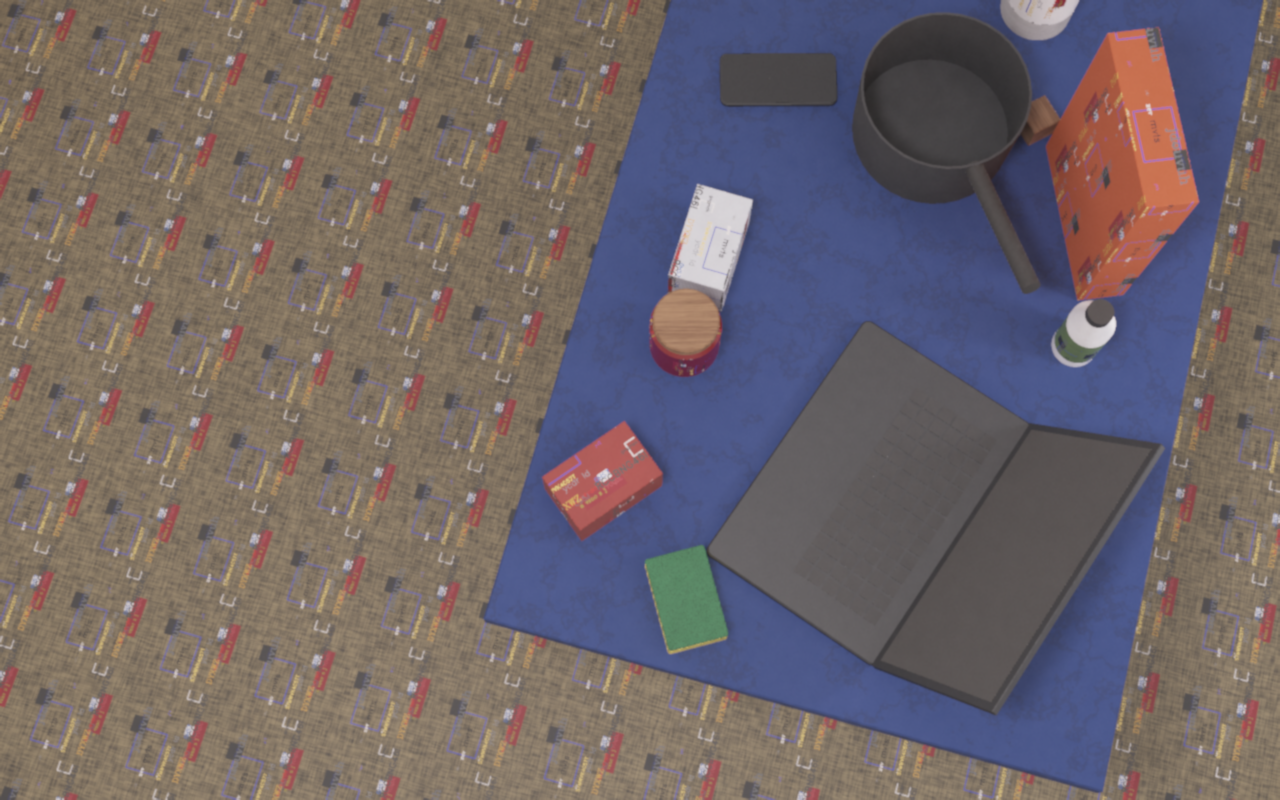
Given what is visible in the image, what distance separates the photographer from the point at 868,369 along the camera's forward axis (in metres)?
2.06

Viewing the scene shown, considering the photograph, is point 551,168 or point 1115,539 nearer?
point 1115,539

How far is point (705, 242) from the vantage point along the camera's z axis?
2.03m

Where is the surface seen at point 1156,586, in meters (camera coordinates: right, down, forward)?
(0.788, 0.285, 2.669)

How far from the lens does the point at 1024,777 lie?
2.59m

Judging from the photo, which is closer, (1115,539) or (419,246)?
(1115,539)

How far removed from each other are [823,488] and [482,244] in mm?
987

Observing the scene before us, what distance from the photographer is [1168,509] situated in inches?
106.33

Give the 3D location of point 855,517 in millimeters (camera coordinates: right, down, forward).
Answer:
(248, 135, 2012)

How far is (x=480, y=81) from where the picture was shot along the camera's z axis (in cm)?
289.4

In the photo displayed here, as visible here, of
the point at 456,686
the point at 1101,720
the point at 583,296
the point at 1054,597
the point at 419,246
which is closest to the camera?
the point at 1054,597

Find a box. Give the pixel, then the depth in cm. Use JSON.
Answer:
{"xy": [710, 243], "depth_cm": 203.4}

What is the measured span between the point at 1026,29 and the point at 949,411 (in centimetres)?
50.2

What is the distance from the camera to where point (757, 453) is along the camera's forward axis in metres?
2.04

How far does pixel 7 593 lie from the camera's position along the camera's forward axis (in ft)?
8.74

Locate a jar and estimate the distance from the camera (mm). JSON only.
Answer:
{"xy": [685, 332], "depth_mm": 1984}

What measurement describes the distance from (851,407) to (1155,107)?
480 mm

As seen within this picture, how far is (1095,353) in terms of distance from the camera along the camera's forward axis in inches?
80.12

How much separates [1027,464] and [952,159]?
0.40 metres
